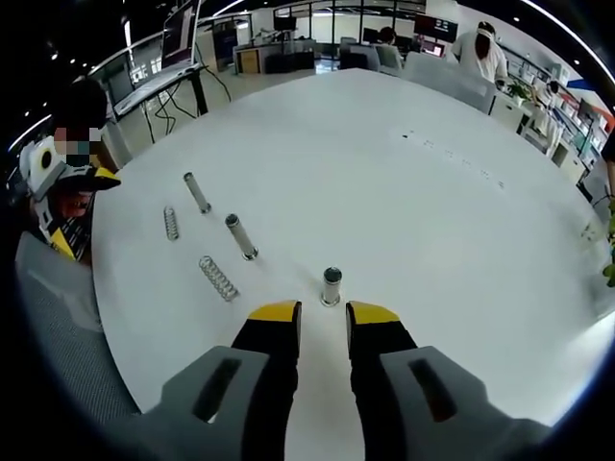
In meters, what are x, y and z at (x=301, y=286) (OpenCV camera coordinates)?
(-0.013, 0.060, 0.180)

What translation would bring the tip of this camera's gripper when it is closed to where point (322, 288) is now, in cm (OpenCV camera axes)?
(0.3, -0.1, 5.4)

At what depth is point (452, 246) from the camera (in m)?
0.20

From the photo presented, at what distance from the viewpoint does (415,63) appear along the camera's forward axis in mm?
680

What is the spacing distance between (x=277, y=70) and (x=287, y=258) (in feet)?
14.90

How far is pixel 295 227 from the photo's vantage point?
226mm

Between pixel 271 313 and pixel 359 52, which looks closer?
pixel 271 313

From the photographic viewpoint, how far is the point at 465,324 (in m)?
0.14

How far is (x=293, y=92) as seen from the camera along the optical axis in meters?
0.53

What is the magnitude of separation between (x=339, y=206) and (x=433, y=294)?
149mm

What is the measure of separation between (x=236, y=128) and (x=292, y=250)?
343mm

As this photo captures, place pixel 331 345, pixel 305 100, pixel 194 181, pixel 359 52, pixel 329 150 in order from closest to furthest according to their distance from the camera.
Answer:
1. pixel 331 345
2. pixel 194 181
3. pixel 329 150
4. pixel 305 100
5. pixel 359 52

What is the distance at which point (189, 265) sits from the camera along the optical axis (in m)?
0.19

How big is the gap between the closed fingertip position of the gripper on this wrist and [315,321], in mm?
40

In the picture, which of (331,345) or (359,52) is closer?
(331,345)

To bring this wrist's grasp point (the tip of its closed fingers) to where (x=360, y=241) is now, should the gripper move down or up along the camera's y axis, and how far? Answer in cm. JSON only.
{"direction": "up", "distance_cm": 4.1}

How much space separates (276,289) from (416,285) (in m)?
0.14

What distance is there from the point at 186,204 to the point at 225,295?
0.16 m

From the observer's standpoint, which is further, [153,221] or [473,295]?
[153,221]

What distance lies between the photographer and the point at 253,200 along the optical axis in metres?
0.26

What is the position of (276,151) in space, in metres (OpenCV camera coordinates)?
(-0.067, -0.122, 0.333)

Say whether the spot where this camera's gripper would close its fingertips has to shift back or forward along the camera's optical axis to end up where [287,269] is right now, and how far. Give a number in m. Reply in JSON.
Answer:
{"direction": "forward", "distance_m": 0.066}

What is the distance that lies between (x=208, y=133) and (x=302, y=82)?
41.4cm

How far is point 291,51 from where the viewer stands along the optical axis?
311.4cm

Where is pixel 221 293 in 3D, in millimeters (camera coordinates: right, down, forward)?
(-89, 69, 172)

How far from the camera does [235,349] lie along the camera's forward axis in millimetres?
65

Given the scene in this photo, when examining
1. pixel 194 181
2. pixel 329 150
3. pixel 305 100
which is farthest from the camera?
pixel 305 100
